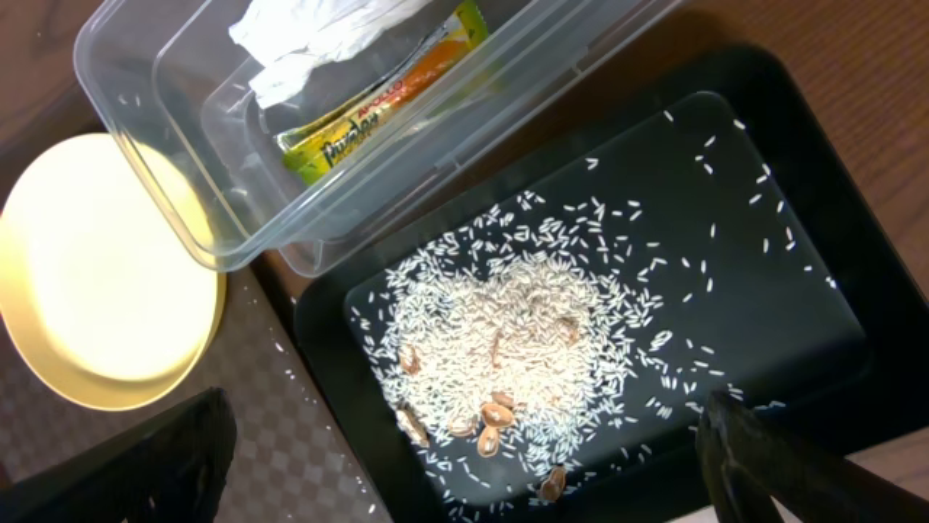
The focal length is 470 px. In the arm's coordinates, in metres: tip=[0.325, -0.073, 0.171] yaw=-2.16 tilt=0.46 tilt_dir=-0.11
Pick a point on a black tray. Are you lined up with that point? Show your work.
Black tray: pixel (846, 382)
Spot straight below the gripper: (531, 314)
Gap right in the image ~ 0.156 m
Gap up in the image ~ -0.029 m
Image right, in the arm's axes = (cos(yaw), sin(yaw)) = (cos(-2.16), sin(-2.16)) = (-0.556, -0.831)
Image up, in the arm's axes = (-sin(yaw), cos(yaw)) = (0.831, -0.556)
Move = gap right * image right + gap up * image up = 0.156 * (-0.556, -0.831) + (-0.029) * (0.831, -0.556) = (-0.111, -0.114) m
New position = tip + move = (0.325, -0.073) + (-0.111, -0.114) = (0.214, -0.187) m
Distance to move = sqrt((-0.111)**2 + (-0.114)**2) = 0.159 m
Lined up (within 0.02 m)? 0.159 >= 0.02, so no
